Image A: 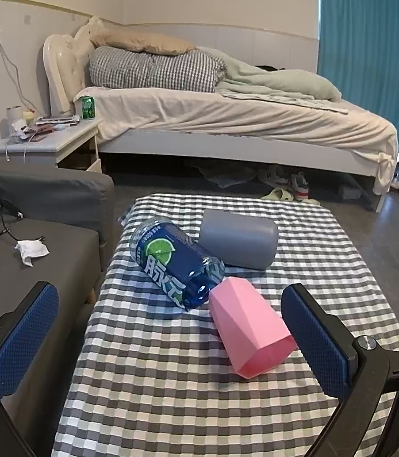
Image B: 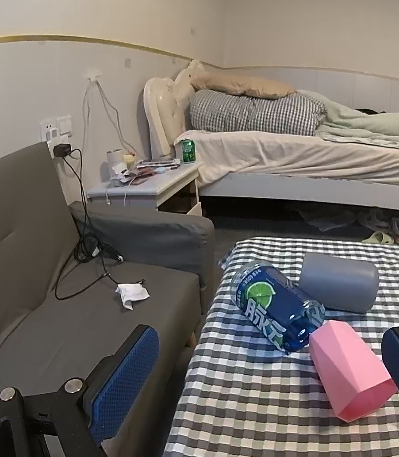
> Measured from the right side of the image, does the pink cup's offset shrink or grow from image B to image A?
grow
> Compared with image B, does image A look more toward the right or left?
right
